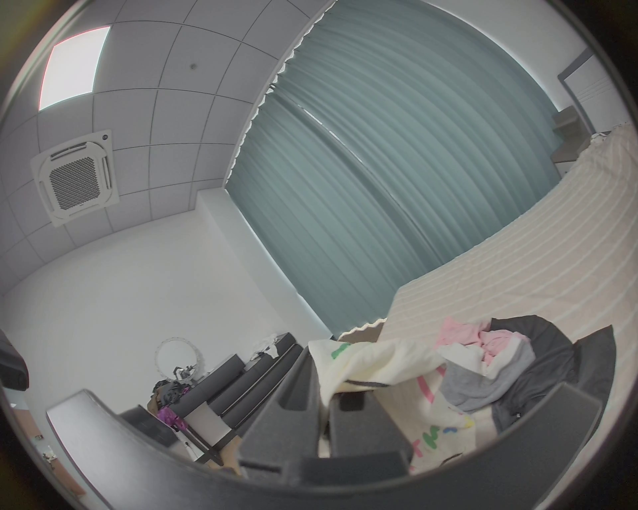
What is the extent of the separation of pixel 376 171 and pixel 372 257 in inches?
30.35

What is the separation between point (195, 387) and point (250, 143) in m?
2.76

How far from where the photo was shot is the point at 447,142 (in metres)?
0.93

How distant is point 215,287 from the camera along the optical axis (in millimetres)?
2015

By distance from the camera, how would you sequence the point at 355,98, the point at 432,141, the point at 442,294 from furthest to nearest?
the point at 355,98, the point at 432,141, the point at 442,294

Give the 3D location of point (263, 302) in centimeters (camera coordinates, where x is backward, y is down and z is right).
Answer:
(-203.8, 58.7, -68.8)

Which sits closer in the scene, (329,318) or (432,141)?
(432,141)

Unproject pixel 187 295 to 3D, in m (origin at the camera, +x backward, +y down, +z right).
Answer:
(-1.752, 0.494, -1.587)

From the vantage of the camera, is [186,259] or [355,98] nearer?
[355,98]

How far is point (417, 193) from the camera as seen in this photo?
1.19 metres

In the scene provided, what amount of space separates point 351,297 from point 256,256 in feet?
4.33

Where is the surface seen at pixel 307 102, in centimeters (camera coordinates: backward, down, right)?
(-133.8, -148.6, -10.4)

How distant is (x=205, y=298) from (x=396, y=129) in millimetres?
2634

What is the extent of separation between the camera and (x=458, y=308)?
58.2 cm

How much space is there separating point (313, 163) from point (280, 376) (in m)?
2.23

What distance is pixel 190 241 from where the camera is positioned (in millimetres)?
2101

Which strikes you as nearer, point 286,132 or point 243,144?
point 286,132

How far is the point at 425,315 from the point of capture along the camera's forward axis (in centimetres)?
72.4

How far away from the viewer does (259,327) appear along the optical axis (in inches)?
82.01

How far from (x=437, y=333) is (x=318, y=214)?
4.787 feet

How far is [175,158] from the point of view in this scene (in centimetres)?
147.4

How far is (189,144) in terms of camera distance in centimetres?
146.4

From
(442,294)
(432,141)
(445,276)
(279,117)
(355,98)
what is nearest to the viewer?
(442,294)
